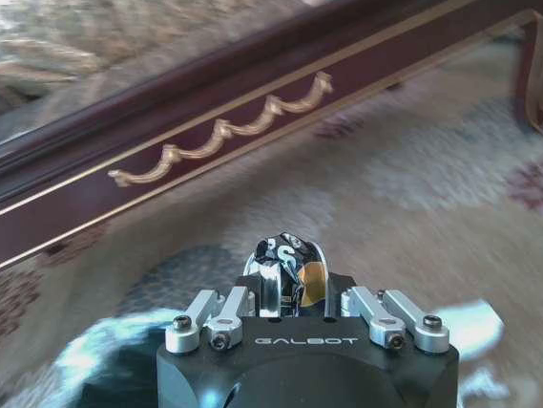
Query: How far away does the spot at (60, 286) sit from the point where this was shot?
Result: 1209 mm
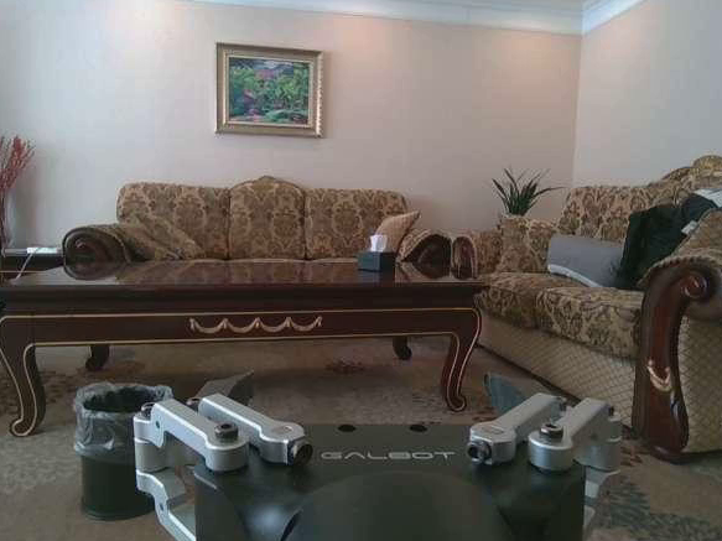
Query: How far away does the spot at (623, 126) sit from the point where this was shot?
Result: 3627 mm
